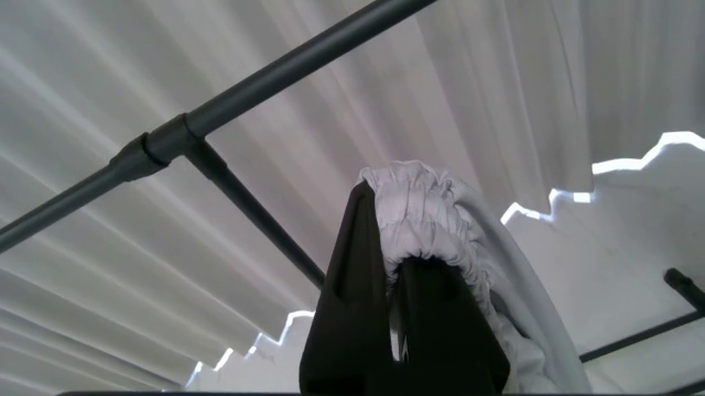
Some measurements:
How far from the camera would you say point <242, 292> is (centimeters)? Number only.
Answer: 139.7
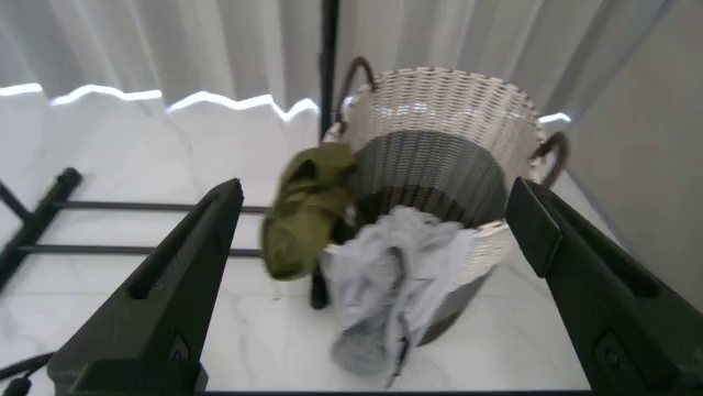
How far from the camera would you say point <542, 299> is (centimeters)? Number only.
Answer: 89.7
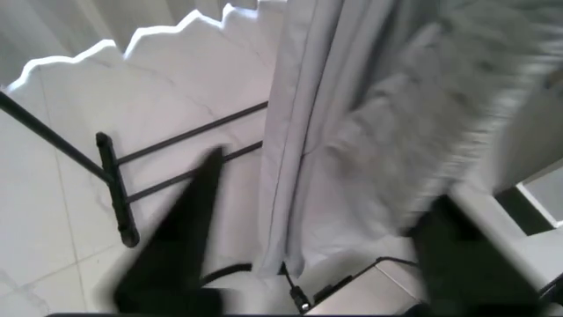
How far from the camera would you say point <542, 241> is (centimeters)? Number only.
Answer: 88.2
